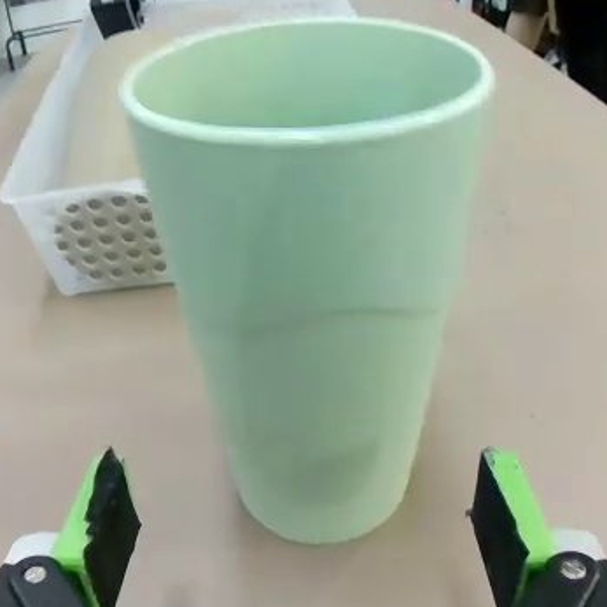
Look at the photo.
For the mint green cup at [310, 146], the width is 70 millimeters.
